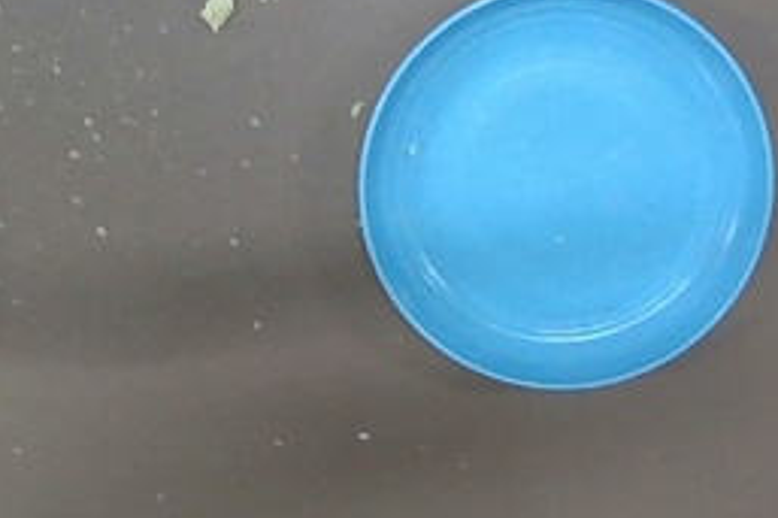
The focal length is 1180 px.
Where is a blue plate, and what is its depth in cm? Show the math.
Pixel: (570, 162)
Opposite edges: (361, 184), (773, 184)
Apparent span = 773 − 361 = 412 px
Physical span ≈ 19.9 cm
Distance from the camera = focal length × physical span ÷ apparent span = 1180 × 19.9 ÷ 412 = 57.0 cm
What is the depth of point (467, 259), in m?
0.583
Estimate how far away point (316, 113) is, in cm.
57.2
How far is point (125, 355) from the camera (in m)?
0.590
